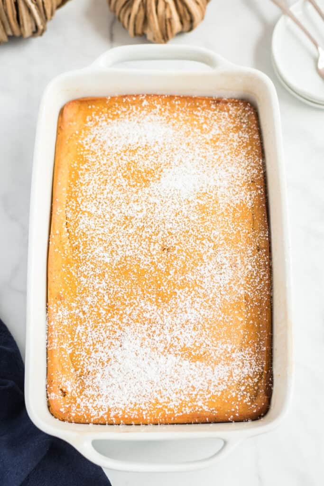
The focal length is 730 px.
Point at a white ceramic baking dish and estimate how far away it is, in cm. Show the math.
Location: (40, 231)
Edge pixels: (144, 470), (165, 47)
Span in pixels = sqrt((165 - 144)^2 + (470 - 47)^2) = 424 px
Actual span ≈ 39.6 cm
Distance = focal length * actual span / span in pixels = 730 * 39.6 / 424 = 68.2 cm
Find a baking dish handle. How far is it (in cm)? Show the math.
Location: (151, 466)
Edge pixels: (75, 447), (236, 446)
Span in pixels = sqrt((236 - 75)^2 + (447 - 446)^2) = 161 px
Actual span ≈ 14.1 cm
Distance = focal length * actual span / span in pixels = 730 * 14.1 / 161 = 63.9 cm
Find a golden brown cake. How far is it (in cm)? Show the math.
Location: (159, 262)
Edge pixels: (156, 95), (159, 423)
Span in pixels = sqrt((159 - 156)^2 + (423 - 95)^2) = 328 px
Actual span ≈ 31.0 cm
Distance = focal length * actual span / span in pixels = 730 * 31.0 / 328 = 69.0 cm
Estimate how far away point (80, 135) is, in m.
0.728
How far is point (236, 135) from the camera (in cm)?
72.6
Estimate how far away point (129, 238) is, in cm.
69.8
